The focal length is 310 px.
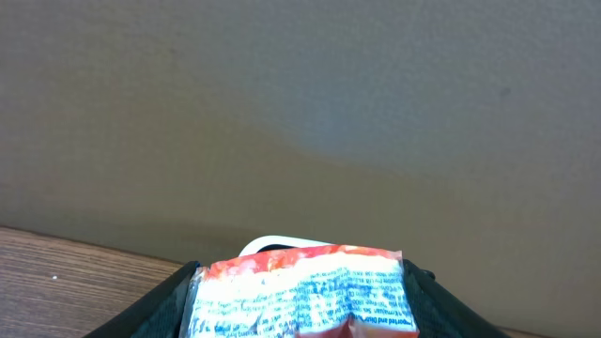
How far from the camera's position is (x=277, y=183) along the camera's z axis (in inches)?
9.17

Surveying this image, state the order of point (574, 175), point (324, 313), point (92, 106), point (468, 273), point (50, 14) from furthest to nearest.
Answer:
point (468, 273), point (574, 175), point (92, 106), point (50, 14), point (324, 313)

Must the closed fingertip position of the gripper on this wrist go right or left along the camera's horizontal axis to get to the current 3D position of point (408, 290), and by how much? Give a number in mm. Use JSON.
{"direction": "right", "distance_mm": 30}

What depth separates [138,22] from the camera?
0.178 m

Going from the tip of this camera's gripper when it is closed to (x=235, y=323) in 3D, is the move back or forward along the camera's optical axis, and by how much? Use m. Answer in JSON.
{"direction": "back", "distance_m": 0.026}

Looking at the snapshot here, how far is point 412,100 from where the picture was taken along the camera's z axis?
7.95 inches

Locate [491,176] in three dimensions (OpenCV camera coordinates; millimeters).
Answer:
(145, 5, 230)

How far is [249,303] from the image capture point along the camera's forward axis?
0.072 metres

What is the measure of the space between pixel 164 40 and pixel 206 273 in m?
0.159

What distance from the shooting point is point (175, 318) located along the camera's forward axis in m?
0.075

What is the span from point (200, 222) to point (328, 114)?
0.137 meters

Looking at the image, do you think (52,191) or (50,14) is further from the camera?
(52,191)

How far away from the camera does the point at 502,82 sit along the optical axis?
0.196 meters

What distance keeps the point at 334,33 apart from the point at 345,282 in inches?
5.99

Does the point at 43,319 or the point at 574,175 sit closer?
the point at 43,319

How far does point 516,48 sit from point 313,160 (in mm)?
146

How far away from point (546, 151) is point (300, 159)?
180 mm

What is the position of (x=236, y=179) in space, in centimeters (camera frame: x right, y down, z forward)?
(-4.9, 0.8, 23.1)

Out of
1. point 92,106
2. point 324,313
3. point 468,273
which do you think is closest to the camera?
point 324,313

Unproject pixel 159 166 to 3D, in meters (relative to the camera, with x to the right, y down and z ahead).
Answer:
(-0.105, -0.002, 0.225)

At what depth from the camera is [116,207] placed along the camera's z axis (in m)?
0.243

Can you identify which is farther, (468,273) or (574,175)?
(468,273)

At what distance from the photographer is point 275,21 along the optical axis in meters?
0.178

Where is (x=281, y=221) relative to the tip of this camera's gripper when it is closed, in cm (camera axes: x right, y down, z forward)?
(-1.5, 0.9, 15.5)

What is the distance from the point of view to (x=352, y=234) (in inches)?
10.13

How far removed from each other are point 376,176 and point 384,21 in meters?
0.107

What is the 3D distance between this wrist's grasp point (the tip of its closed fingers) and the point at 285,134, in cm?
13.2
